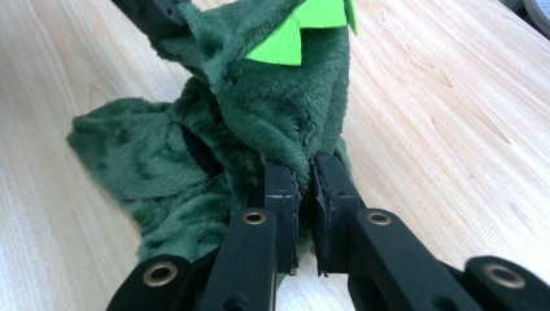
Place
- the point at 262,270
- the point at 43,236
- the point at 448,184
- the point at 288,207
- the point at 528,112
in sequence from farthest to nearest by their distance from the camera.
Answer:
the point at 528,112, the point at 448,184, the point at 43,236, the point at 288,207, the point at 262,270

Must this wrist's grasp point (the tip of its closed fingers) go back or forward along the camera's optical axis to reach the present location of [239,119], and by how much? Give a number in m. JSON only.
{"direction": "back", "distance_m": 0.020}

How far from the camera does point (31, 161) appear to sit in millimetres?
175

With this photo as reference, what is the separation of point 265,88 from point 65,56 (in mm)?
208

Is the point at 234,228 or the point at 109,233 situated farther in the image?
the point at 109,233

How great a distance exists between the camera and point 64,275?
0.151 meters

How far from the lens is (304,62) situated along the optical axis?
0.301ft

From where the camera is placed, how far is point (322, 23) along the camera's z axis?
0.299ft

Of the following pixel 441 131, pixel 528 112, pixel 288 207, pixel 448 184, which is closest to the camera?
pixel 288 207

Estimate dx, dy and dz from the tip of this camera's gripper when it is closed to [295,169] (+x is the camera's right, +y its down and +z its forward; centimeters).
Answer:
(-0.2, -0.2, -2.1)

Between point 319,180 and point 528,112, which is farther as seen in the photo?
point 528,112

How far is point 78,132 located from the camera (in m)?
0.169

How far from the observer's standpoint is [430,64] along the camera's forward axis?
11.11 inches

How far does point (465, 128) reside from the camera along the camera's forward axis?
0.824 feet

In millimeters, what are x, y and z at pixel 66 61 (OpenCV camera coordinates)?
(-157, -71, 211)

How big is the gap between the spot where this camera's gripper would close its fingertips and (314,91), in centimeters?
3.6

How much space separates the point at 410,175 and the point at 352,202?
16.8cm

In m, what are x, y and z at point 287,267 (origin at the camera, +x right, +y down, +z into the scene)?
(0.003, 0.031, 0.077)

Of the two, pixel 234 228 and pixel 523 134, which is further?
pixel 523 134

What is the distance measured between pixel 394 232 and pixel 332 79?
0.053m

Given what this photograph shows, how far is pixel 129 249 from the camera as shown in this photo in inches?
6.38

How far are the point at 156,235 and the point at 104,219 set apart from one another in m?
0.046

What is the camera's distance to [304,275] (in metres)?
0.173

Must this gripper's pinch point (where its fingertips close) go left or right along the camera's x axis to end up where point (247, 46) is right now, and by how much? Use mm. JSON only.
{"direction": "left", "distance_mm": 17}

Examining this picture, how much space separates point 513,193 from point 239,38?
258 millimetres

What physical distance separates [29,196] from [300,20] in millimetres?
184

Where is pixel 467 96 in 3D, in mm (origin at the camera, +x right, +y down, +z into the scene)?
(187, -57, 271)
